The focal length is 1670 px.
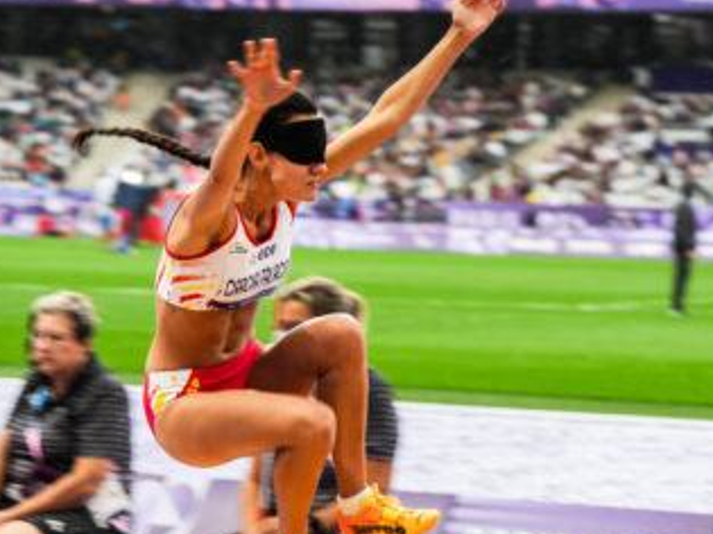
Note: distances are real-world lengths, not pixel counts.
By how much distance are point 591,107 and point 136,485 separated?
3419 centimetres

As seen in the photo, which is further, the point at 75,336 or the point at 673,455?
the point at 673,455

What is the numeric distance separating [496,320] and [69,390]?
14005 mm

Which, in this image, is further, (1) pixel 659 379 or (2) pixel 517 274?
(2) pixel 517 274

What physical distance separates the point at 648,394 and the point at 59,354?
9339 mm

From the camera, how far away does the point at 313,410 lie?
15.4 feet

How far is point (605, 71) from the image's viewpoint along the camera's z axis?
43.2 metres

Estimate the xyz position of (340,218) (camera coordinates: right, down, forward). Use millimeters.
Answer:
(-345, -1056, 36508)

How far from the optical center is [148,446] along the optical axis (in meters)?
11.2

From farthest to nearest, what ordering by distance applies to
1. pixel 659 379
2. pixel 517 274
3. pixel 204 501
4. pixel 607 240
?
pixel 607 240, pixel 517 274, pixel 659 379, pixel 204 501

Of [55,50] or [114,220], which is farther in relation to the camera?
[55,50]

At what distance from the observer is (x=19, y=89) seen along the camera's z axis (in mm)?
45384

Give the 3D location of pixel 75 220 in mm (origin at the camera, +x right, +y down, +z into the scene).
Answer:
(-6310, -1038, 37701)

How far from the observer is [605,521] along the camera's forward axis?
28.1 feet

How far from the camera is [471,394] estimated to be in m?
14.9

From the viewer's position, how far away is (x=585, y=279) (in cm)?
2685

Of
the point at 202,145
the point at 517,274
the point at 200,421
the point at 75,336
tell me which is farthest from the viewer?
the point at 202,145

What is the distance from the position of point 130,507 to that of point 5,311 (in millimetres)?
14094

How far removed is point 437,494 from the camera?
28.8ft

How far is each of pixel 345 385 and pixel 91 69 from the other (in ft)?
139

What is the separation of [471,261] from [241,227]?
26.6 m

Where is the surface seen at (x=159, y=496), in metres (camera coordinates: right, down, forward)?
(-1.10, 1.28, 9.27)

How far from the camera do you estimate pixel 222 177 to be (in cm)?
425
